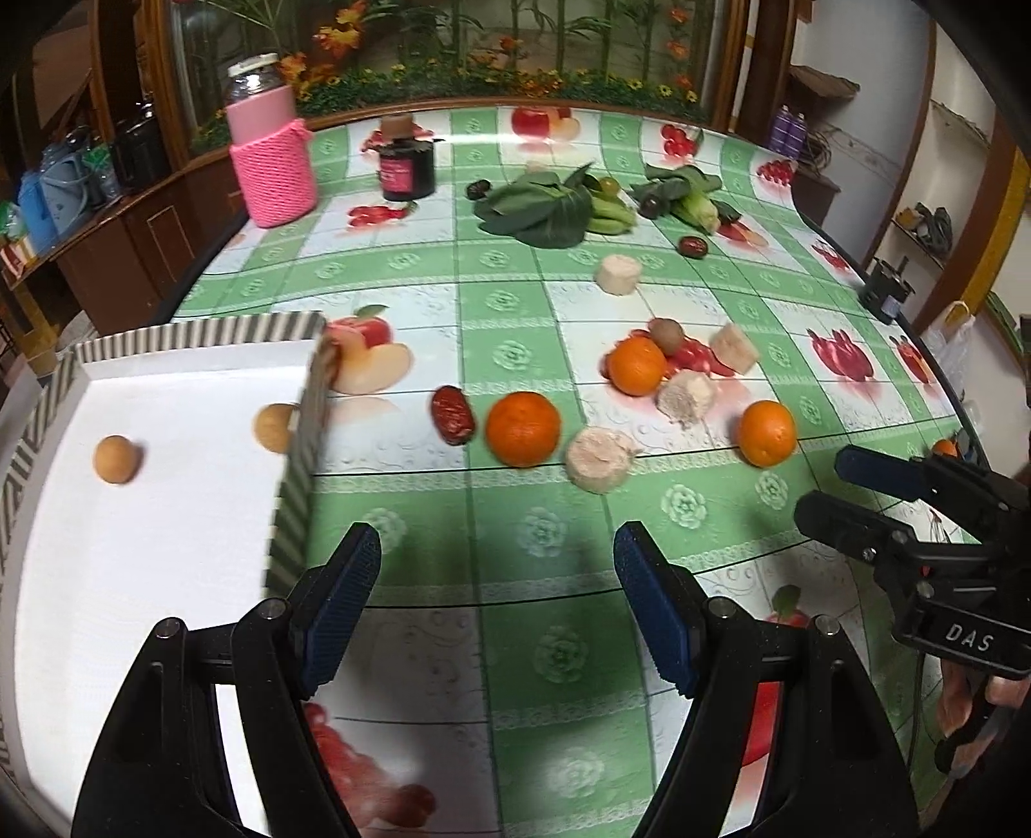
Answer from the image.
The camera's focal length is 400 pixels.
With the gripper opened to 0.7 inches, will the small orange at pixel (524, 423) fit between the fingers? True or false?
false
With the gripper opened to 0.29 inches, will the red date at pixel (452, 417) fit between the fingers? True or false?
false
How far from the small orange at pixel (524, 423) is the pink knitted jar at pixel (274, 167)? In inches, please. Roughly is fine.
Going straight from the pink knitted jar at pixel (274, 167) to the small orange at pixel (524, 423) covers 14 inches.
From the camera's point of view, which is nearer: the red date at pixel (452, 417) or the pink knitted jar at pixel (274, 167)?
In this photo, of the red date at pixel (452, 417) and the pink knitted jar at pixel (274, 167), the one closer to the camera is the red date.
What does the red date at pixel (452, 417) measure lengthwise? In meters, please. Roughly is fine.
At its longest, the red date at pixel (452, 417) measures roughly 0.03 meters.
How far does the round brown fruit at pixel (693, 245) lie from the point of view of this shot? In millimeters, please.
Looking through the camera, the round brown fruit at pixel (693, 245) is about 285 millimeters away.
